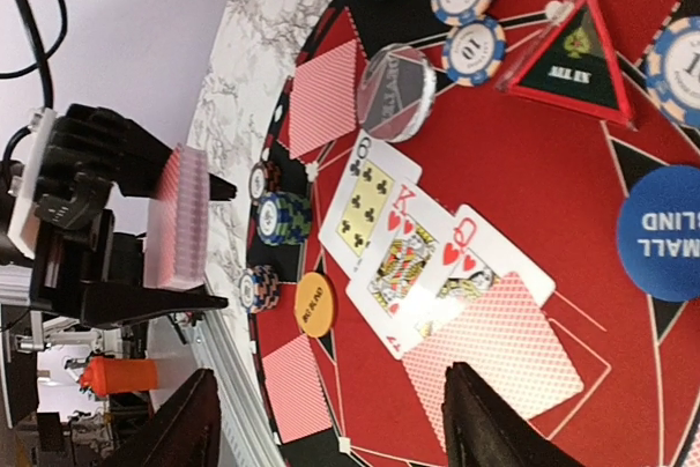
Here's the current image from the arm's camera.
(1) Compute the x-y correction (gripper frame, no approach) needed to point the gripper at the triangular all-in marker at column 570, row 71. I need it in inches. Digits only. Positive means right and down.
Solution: [+4.0, -2.7]
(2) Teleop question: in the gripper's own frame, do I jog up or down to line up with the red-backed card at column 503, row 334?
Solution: down
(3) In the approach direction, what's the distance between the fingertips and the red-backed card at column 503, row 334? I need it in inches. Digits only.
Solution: 2.1
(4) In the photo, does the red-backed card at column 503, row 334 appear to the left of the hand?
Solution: No
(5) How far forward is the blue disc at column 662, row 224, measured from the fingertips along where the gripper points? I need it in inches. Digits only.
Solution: 1.1
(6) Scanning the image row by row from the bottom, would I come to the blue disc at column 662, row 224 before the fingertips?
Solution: No
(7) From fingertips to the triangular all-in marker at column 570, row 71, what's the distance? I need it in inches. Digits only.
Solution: 6.0
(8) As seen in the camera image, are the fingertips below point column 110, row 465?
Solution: No
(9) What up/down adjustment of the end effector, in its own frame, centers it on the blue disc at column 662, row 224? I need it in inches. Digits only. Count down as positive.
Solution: -1.1
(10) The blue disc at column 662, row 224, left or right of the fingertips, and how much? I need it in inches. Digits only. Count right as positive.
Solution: +4.7
